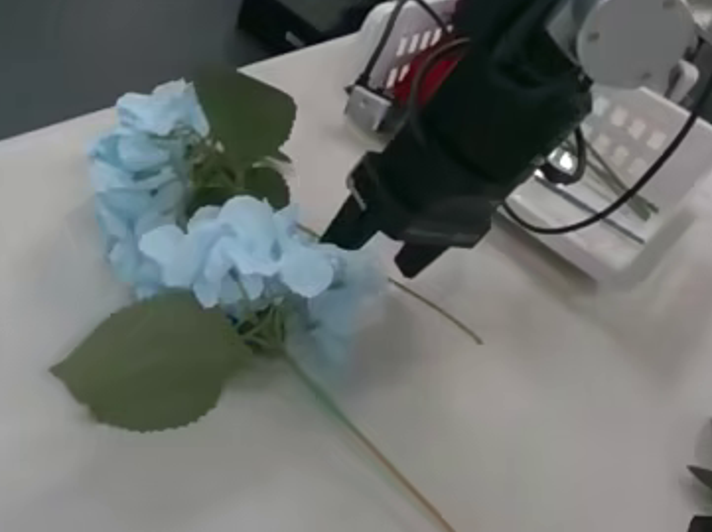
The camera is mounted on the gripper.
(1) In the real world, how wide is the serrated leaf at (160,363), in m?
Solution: 0.090 m
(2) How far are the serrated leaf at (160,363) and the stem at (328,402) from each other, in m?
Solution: 0.117 m
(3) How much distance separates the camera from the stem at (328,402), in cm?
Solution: 50.0 cm
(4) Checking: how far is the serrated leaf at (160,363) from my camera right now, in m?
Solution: 0.446 m
